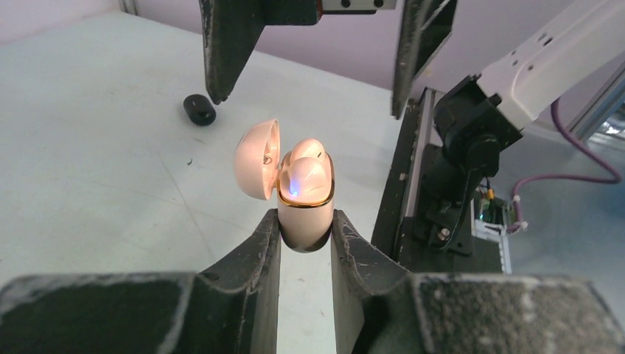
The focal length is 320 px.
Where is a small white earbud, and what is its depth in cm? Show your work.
Location: (306, 171)
Edges: (288, 181), (323, 167)
Apparent size = sqrt((323 - 288)^2 + (181 - 167)^2) = 38 px
Real size ≈ 1.4 cm
Distance from the camera = focal length * real size / apparent size = 320 * 1.4 / 38 = 11.8 cm
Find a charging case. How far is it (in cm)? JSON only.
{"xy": [304, 213], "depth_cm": 11.6}
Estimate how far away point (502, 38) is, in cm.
56.9
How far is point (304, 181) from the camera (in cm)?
11.7
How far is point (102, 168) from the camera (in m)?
0.39
